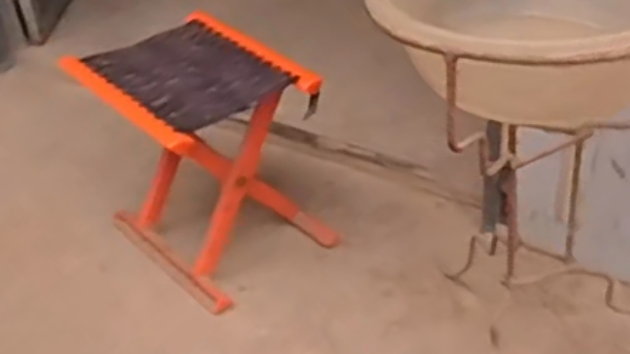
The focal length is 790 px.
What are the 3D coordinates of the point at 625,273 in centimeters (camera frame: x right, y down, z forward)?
(49.8, 15.4, 121.6)

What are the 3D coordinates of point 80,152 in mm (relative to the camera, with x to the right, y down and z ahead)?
(-469, -45, 1738)

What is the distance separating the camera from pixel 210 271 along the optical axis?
1.28 m

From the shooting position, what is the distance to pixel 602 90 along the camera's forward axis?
32.42 inches

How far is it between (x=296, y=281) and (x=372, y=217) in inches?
7.33

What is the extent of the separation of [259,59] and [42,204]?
61.1cm

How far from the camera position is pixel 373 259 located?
1.32 meters

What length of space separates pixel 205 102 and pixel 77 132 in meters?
0.74

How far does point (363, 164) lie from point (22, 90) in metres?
0.89

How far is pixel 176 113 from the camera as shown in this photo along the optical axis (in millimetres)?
1159

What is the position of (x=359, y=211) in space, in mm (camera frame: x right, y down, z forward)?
(80, 63, 1415)

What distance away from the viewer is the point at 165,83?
3.979 ft

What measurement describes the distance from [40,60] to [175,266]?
2.821 ft

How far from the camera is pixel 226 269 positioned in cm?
133.8

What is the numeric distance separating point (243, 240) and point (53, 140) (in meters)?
0.67

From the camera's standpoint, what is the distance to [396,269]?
1.29 meters

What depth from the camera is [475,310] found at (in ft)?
3.93

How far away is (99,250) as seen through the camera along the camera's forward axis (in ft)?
4.79
